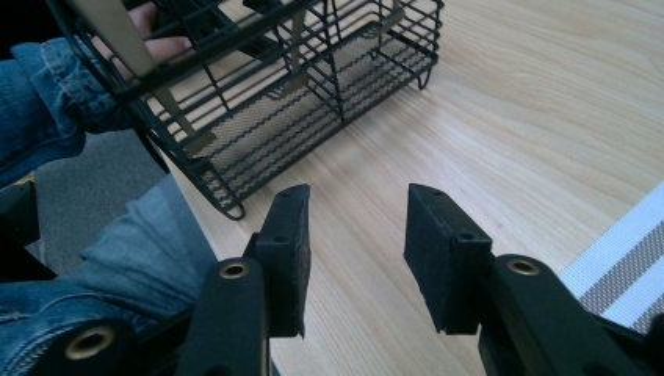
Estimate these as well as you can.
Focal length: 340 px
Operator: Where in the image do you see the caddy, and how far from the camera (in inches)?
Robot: <313, 102>, 11.9 in
